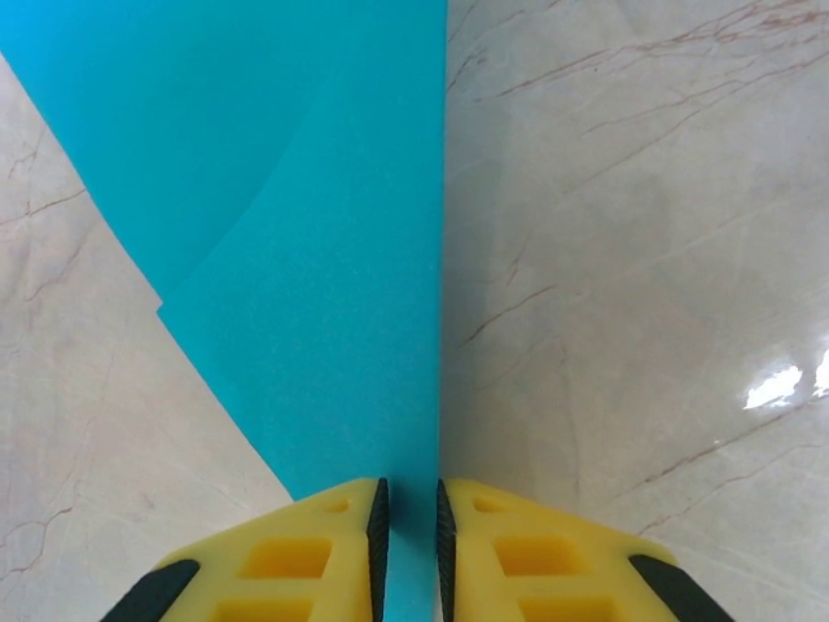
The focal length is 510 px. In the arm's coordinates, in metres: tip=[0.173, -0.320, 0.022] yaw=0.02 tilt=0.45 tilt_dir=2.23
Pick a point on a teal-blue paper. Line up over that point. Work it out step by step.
Teal-blue paper: pixel (254, 143)
Where the gripper would land: (421, 488)
Error right in the picture ≈ -0.034 m
Error up in the picture ≈ 0.068 m
Picture right, in the arm's axes = (cos(yaw), sin(yaw)) = (cos(0.02), sin(0.02)) = (1.000, 0.020)
Picture up, in the arm's axes = (-sin(yaw), cos(yaw)) = (-0.020, 1.000)
Move = error right × picture right + error up × picture up = -0.034 × (1.000, 0.020) + 0.068 × (-0.020, 1.000) = (-0.035, 0.067) m
New position = tip + move = (0.173, -0.320) + (-0.035, 0.067) = (0.138, -0.253) m
Distance to move = √((-0.035)² + 0.067²) = 0.076 m
Lined up before moving (within 0.02 m)? 0.076 ≥ 0.02, so no
